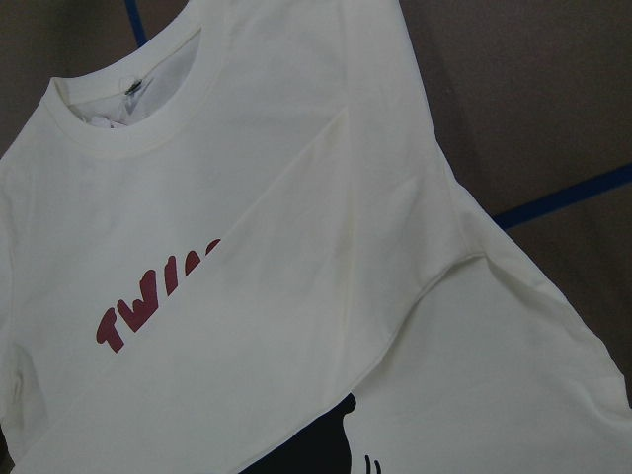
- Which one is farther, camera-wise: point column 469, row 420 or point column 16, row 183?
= point column 16, row 183
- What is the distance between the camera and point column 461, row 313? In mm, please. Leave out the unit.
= 281
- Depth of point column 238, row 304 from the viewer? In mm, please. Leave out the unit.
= 338
